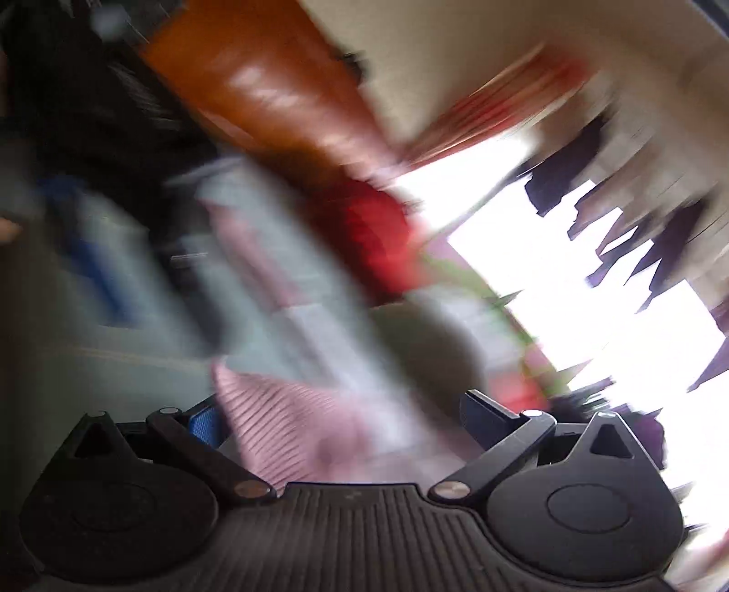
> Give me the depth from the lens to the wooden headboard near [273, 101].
roughly 1.00 m
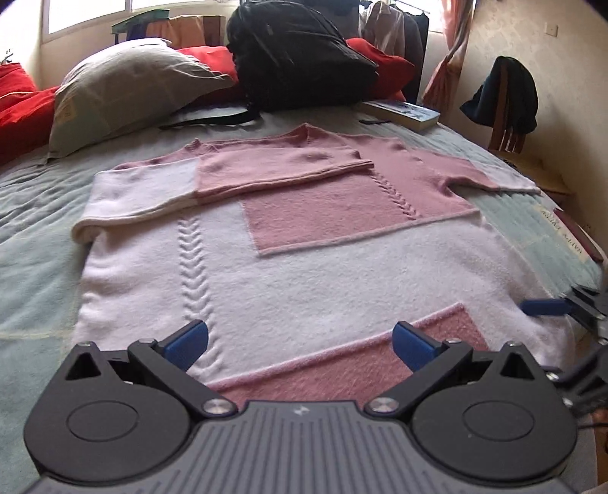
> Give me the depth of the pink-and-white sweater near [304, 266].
roughly 0.22 m
